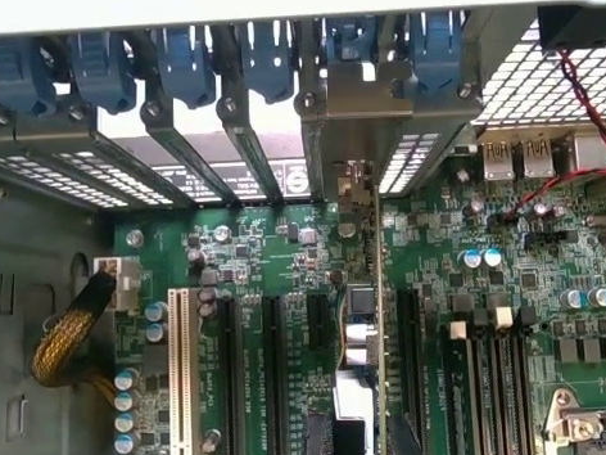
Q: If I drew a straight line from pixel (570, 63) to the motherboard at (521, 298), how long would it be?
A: Roughly 5.3 inches
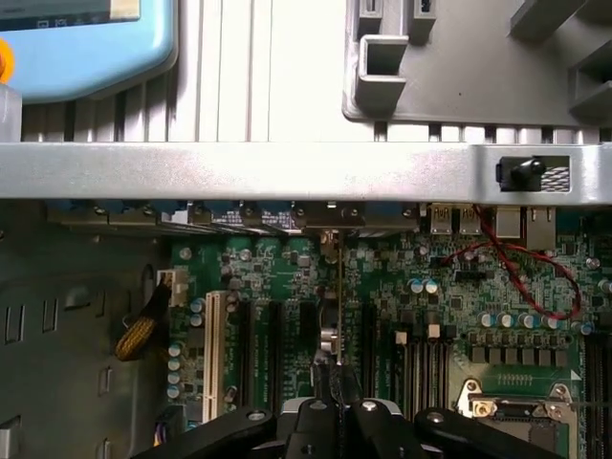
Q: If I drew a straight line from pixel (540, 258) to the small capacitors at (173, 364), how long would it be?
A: Roughly 9.9 inches
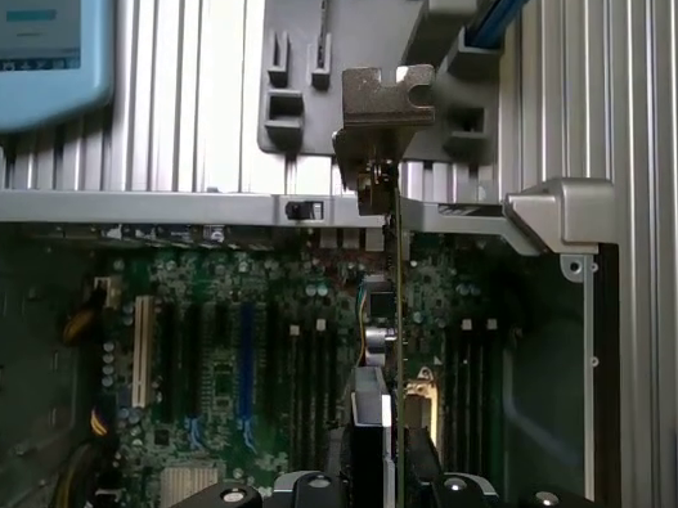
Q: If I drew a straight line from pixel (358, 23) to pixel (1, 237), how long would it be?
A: Roughly 12.7 inches
